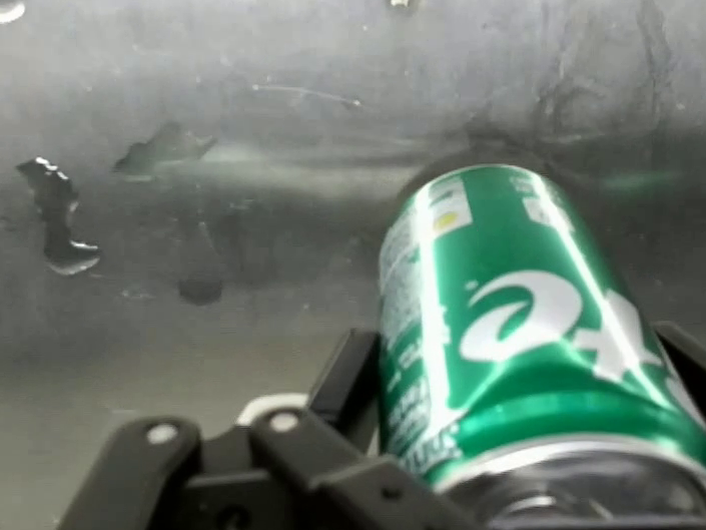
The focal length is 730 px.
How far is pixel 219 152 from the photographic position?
196 millimetres

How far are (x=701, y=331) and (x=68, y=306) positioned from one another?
18.3cm

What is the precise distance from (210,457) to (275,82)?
10.9 cm

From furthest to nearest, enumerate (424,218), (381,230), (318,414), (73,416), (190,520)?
(73,416)
(381,230)
(424,218)
(318,414)
(190,520)

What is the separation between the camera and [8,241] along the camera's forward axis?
0.21 m

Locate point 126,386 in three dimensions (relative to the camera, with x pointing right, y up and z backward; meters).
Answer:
(-0.068, -0.037, -0.223)

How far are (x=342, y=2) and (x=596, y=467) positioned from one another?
0.415 feet

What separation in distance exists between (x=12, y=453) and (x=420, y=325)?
0.16 m

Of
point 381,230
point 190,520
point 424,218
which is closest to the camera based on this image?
point 190,520

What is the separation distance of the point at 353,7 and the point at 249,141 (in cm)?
4.3

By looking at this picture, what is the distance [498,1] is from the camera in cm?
18.1

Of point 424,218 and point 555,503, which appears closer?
point 555,503

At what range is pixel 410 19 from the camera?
0.18 m

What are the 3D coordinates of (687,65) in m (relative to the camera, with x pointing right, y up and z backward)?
(0.084, 0.050, -0.185)

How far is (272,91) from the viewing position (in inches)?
7.49

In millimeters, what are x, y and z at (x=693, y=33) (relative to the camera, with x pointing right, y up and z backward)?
(84, 57, -182)

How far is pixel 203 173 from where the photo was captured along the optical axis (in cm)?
19.9

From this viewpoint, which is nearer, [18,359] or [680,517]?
[680,517]

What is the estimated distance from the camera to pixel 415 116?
0.19 m

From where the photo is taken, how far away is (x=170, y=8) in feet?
0.60

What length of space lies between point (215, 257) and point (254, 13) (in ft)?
0.22

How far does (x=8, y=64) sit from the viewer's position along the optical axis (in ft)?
0.62

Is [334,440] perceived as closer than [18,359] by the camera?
Yes
